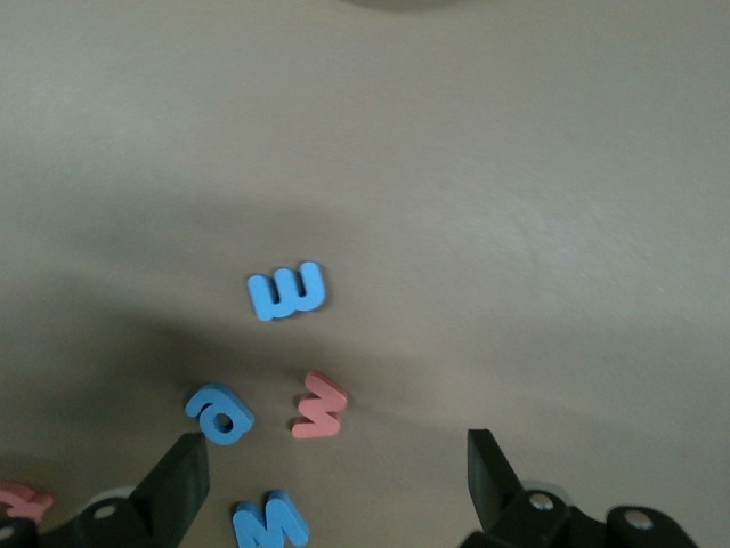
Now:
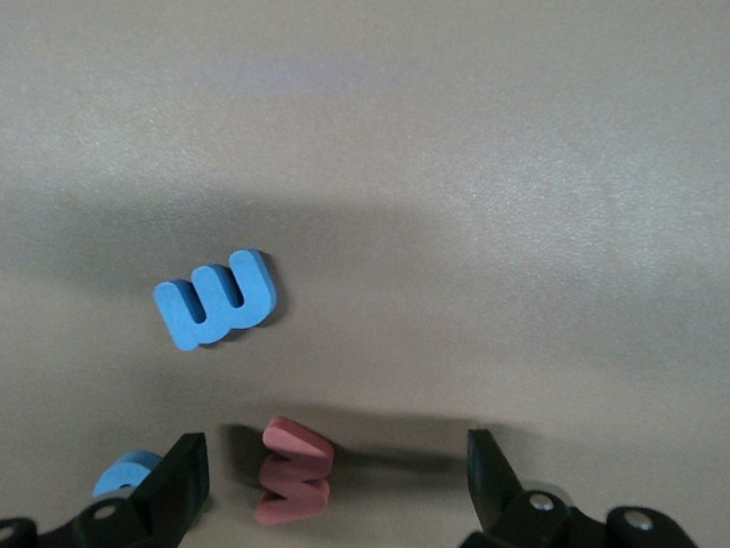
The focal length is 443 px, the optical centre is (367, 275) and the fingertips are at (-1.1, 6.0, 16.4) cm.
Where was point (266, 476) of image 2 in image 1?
[302, 406]
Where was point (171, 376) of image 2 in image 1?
[248, 336]
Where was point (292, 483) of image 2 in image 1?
[319, 413]
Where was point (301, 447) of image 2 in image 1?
[328, 391]
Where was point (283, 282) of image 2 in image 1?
[330, 284]
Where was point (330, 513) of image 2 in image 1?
[344, 434]
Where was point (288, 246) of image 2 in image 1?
[336, 261]
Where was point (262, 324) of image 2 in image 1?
[314, 310]
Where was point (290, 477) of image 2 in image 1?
[318, 409]
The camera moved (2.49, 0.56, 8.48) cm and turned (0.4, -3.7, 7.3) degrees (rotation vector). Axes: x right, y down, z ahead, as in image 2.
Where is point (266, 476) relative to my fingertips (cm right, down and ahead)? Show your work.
Match in image 1: (302, 406)
Lens distortion: small
Corrected for the turn = (302, 406) rotated by (-0.4, 3.7, -7.3) degrees = (348, 414)
Disparity in x = 348 − 266 = 82 px
Pixels from centre = 348 − 367 = -19 px
Depth = (focal length × move right − pixels from centre × move ahead) ÷ disparity = (443 × 2.49 − (-19) × 8.48) ÷ 82 = (1103.07 − (-161.12)) ÷ 82 = 1264.19 ÷ 82 = 15.4 cm
Right of the camera = (x − centre x) × depth ÷ focal length = (266 − 367) × 15.4 ÷ 443 = -3.5 cm
Down from the camera = (y − centre y) × depth ÷ focal length = (476 − 275) × 15.4 ÷ 443 = 7.0 cm
Offset = (right, down, depth) − fingertips = (-3.5, 7.0, 15.4) − (-1.1, 6.0, 16.4) = (-2.4, 1.0, -1.0) cm
Between the fingers? maybe
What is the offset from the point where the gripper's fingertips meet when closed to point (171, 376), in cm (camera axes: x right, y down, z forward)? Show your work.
Match in image 1: (248, 336)
Lens distortion: small
Corrected for the turn = (248, 336) rotated by (-0.4, 3.7, -7.3) degrees = (287, 351)
Disparity in x = 287 − 171 = 116 px
Pixels from centre = 287 − 367 = -80 px
Depth = (focal length × move right − pixels from centre × move ahead) ÷ disparity = (443 × 2.49 − (-80) × 8.48) ÷ 116 = (1103.07 − (-678.4)) ÷ 116 = 1781.47 ÷ 116 = 15.4 cm
Right of the camera = (x − centre x) × depth ÷ focal length = (171 − 367) × 15.4 ÷ 443 = -6.8 cm
Down from the camera = (y − centre y) × depth ÷ focal length = (376 − 275) × 15.4 ÷ 443 = 3.5 cm
Offset = (right, down, depth) − fingertips = (-6.8, 3.5, 15.4) − (-1.1, 6.0, 16.4) = (-5.7, -2.5, -1.0) cm
Between the fingers? no
